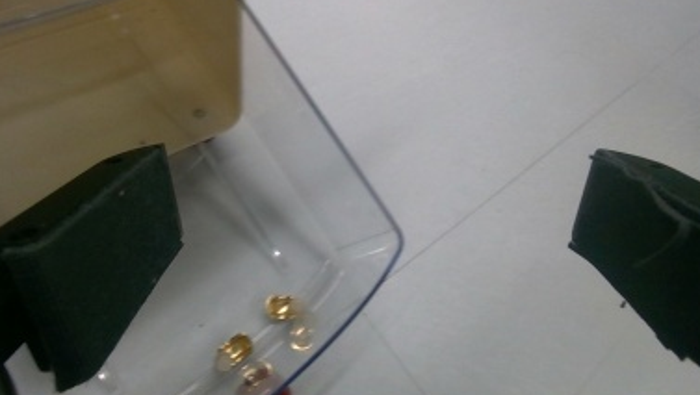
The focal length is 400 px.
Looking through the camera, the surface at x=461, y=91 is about 245mm away.
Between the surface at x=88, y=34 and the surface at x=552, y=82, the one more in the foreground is the surface at x=88, y=34.
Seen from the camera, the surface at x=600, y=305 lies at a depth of 200mm.
